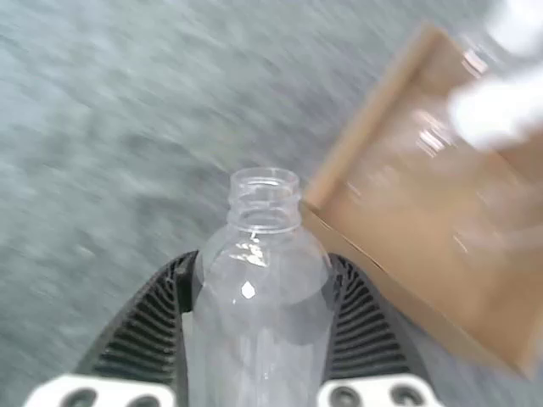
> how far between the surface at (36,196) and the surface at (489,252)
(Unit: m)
Approx. 0.358 metres
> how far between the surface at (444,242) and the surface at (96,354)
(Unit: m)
Approx. 0.306 metres
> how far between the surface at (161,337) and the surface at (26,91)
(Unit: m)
Approx. 0.262 metres
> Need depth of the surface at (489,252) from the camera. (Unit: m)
Approx. 0.333 metres
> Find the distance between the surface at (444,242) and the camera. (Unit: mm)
Approx. 331 millimetres
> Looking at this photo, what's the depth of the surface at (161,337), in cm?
Approx. 9.3 centimetres
